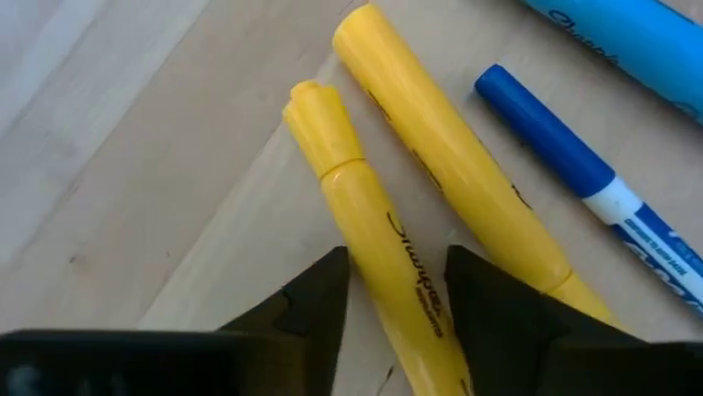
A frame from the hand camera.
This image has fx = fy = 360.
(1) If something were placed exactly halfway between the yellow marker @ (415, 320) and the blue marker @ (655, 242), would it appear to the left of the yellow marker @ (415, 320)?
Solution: No
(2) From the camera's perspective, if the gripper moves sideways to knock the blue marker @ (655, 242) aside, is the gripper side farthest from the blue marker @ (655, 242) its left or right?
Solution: Left
